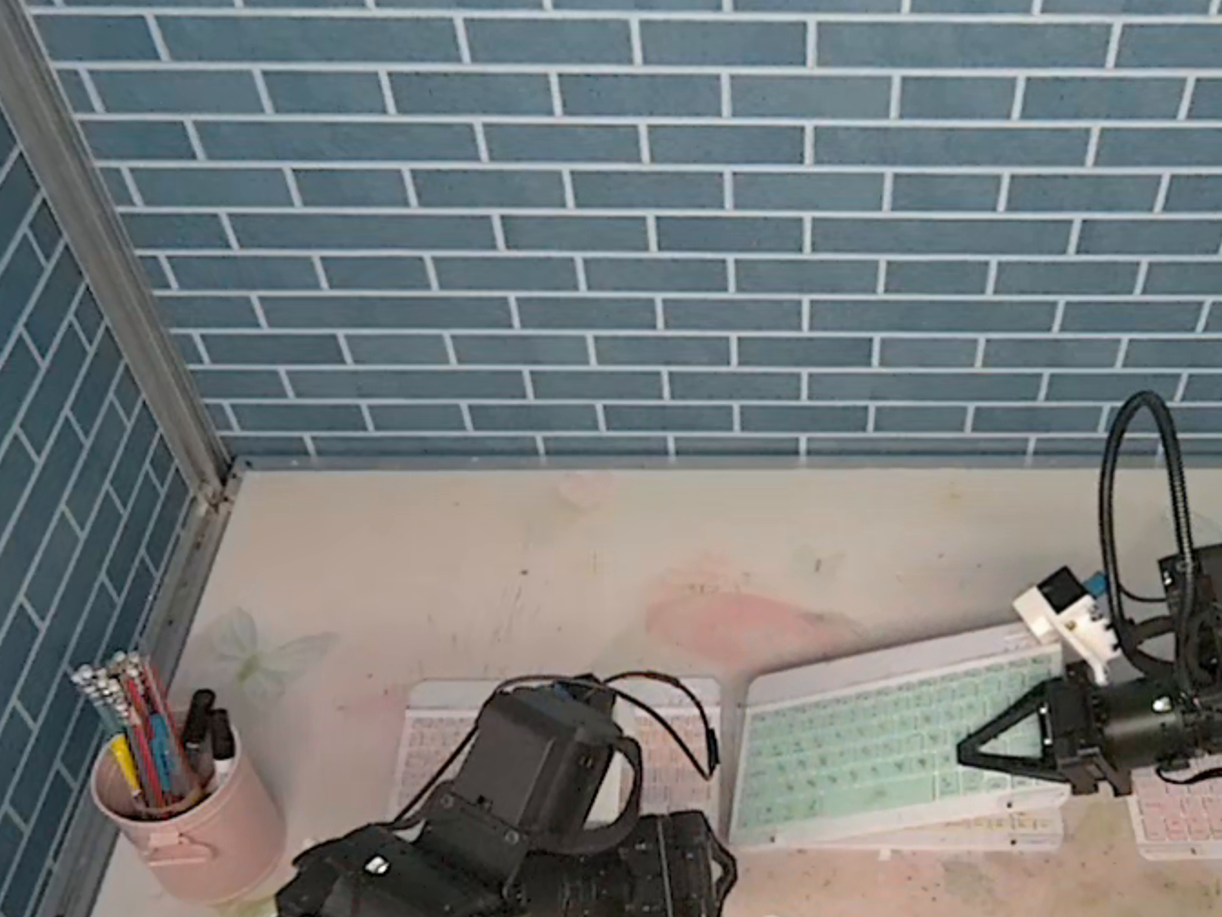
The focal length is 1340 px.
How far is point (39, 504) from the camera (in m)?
0.995
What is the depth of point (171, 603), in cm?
119.7
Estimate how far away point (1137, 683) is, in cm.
84.7
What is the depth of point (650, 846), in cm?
70.4
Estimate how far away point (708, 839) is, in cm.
73.4
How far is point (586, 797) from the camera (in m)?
0.634
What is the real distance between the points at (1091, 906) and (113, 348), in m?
0.914
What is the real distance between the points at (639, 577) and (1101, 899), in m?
0.463
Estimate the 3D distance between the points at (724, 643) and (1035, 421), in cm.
36.7
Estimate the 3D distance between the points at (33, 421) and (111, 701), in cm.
26.8
